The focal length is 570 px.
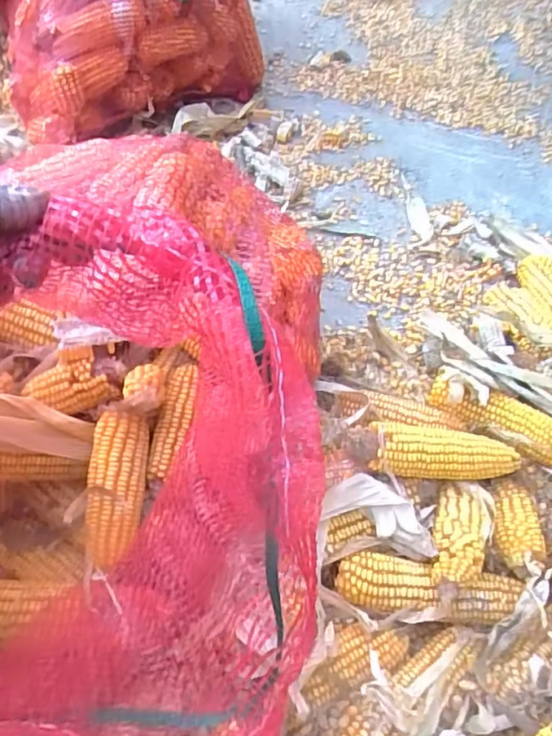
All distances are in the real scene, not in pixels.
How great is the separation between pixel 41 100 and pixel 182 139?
1.130ft

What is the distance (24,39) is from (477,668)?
3.058ft

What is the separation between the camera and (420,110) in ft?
3.284

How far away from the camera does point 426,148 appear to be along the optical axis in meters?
0.941

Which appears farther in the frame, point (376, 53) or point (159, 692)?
point (376, 53)

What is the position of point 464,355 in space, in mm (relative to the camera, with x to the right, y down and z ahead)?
(198, -13, 604)

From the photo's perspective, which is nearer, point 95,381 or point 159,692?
point 159,692

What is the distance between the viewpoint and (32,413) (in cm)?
46.7

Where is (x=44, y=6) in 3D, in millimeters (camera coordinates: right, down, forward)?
(-306, -478, 759)

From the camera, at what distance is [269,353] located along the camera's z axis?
27.3 cm

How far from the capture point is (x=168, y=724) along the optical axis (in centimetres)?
33.1

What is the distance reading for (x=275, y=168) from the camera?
868mm

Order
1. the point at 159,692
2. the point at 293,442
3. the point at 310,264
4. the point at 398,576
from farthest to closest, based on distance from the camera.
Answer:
1. the point at 310,264
2. the point at 398,576
3. the point at 159,692
4. the point at 293,442

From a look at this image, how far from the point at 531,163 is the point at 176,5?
0.580 metres

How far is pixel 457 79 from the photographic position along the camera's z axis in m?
1.060

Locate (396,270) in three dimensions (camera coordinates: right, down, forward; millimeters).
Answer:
(160, -130, 768)

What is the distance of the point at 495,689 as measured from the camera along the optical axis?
0.448 m

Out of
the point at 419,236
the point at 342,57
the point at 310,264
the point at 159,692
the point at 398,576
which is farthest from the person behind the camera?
the point at 342,57

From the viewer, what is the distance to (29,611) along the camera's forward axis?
17.08 inches

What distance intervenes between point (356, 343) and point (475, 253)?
9.28 inches

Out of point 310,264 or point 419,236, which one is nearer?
point 310,264

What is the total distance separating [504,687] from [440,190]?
2.229 ft

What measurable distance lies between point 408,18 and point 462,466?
1.128 metres
